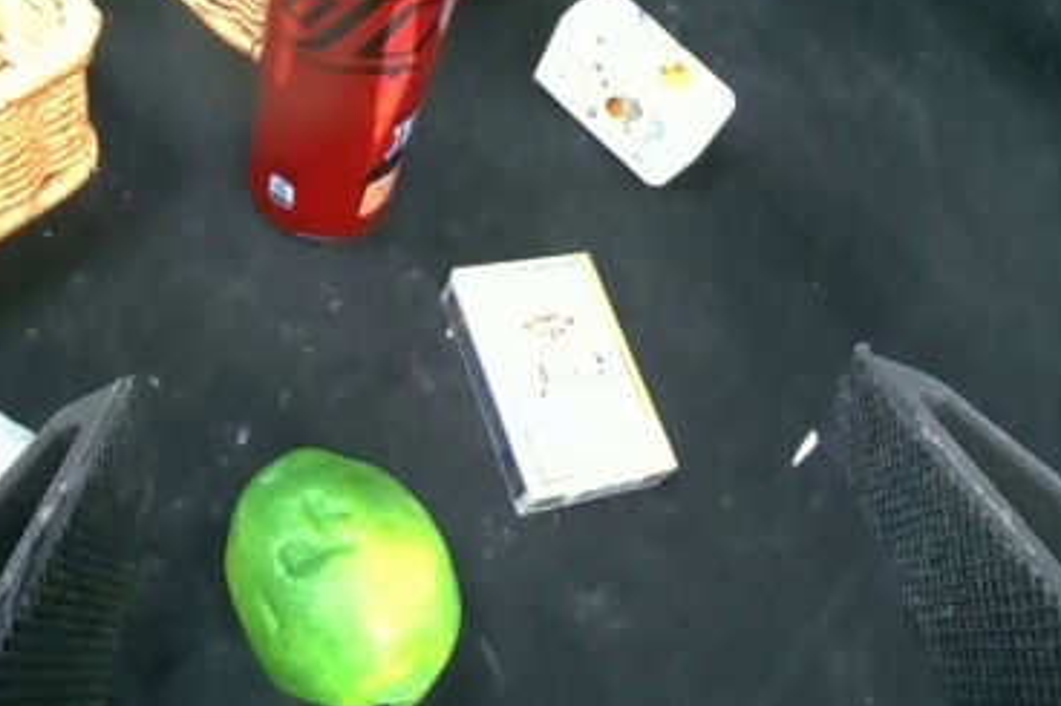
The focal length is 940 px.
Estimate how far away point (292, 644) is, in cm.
25.3
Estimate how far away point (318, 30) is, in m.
0.288
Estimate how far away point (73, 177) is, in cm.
34.5
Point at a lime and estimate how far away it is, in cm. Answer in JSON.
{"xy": [341, 583], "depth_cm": 25.3}
